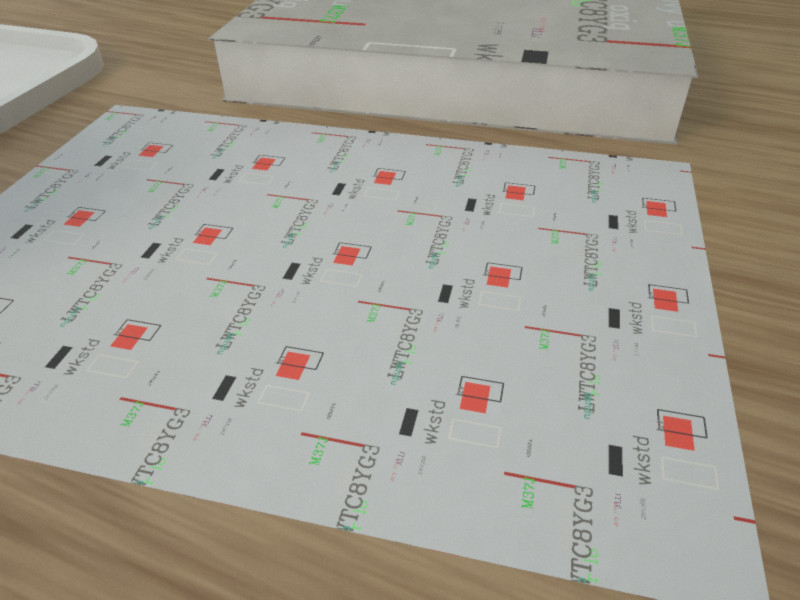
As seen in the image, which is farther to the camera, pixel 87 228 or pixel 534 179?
pixel 534 179

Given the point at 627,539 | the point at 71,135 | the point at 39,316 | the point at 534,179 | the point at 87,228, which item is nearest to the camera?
the point at 627,539

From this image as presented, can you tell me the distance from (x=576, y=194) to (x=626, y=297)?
67 mm

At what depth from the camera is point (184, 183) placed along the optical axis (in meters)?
0.290

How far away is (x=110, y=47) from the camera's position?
0.416m

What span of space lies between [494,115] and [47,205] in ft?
0.693

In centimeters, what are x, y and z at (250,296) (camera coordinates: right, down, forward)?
(-5.4, -0.1, 23.2)

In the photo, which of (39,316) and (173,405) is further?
(39,316)

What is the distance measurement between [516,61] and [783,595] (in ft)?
0.784

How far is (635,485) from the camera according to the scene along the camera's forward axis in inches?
6.79

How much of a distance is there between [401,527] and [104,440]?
0.090 metres

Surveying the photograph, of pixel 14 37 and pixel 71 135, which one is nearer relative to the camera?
pixel 71 135

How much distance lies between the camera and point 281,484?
174 millimetres

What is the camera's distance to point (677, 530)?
0.534ft

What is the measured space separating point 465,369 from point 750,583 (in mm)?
93

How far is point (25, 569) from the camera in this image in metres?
0.158

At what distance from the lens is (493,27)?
337mm

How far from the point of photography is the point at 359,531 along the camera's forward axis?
0.164 m

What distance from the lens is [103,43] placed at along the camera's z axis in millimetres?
422

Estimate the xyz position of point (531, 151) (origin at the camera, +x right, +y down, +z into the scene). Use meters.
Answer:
(0.063, -0.071, 0.308)

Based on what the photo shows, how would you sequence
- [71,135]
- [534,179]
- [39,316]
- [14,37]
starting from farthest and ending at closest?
[14,37] → [71,135] → [534,179] → [39,316]

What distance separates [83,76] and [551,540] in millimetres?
360

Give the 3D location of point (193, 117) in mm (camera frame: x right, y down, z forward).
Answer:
(-109, -96, 339)
